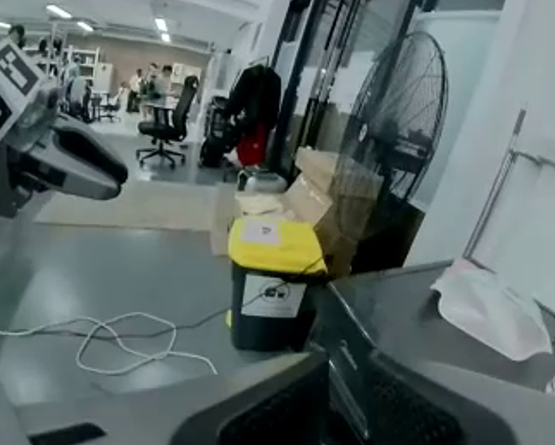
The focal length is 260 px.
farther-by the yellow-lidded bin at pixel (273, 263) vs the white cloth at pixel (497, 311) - 0.7 metres.
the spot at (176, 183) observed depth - 3.1 metres.
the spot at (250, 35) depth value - 4.4 metres.
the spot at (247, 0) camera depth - 4.3 metres.
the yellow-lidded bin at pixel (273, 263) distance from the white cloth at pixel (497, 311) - 0.8 metres.
